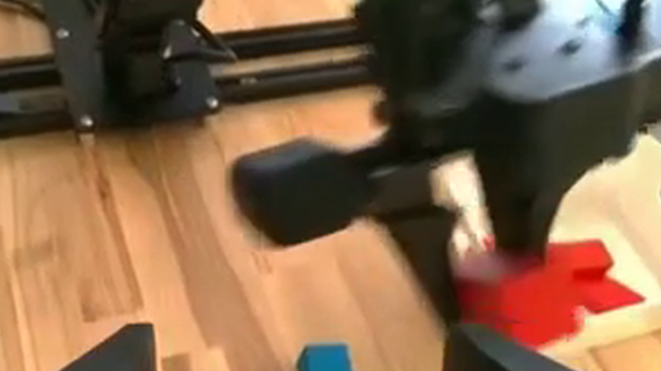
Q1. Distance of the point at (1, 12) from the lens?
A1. 66.6 cm

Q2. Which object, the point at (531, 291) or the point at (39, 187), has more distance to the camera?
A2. the point at (39, 187)

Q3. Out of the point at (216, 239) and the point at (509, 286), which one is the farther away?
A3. the point at (216, 239)

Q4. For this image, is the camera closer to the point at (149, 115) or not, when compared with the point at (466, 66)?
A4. nope

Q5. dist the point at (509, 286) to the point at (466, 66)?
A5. 8.3 cm

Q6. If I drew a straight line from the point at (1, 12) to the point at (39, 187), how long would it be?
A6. 21.8 cm

